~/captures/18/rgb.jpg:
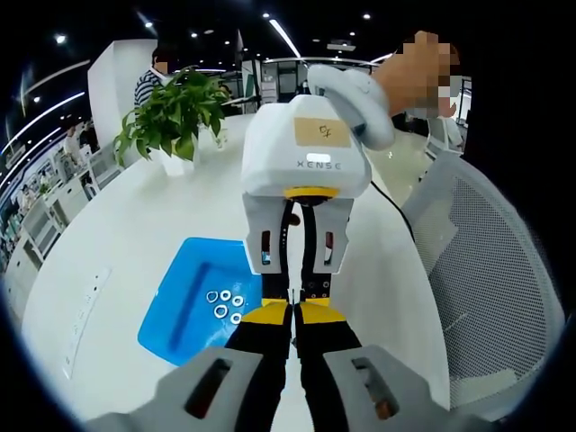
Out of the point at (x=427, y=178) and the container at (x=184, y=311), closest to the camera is the container at (x=184, y=311).
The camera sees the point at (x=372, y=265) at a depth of twenty-six centimetres.
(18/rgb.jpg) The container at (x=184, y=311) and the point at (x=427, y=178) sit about forty-six centimetres from each other.
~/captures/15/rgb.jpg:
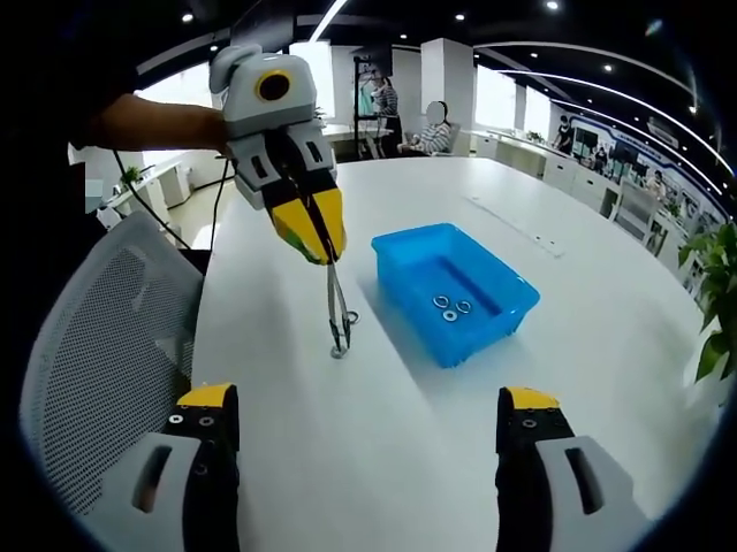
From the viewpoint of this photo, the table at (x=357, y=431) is sixteen centimetres away.
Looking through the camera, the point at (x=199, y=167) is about three hundred eighteen centimetres away.
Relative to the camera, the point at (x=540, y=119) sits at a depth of three hundred eighty centimetres.
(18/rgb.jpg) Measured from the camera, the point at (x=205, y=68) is three hundred eighty-seven centimetres away.
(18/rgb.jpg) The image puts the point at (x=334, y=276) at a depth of twenty-five centimetres.
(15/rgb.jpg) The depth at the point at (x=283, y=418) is seventeen centimetres.
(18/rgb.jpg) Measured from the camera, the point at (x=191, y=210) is thirty-eight centimetres away.
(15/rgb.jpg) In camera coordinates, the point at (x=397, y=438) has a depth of sixteen centimetres.
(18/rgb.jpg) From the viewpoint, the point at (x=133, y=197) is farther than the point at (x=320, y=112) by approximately thirty-eight centimetres.
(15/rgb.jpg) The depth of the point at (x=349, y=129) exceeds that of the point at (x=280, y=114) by two hundred one centimetres.
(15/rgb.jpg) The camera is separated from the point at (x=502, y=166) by ninety-four centimetres.
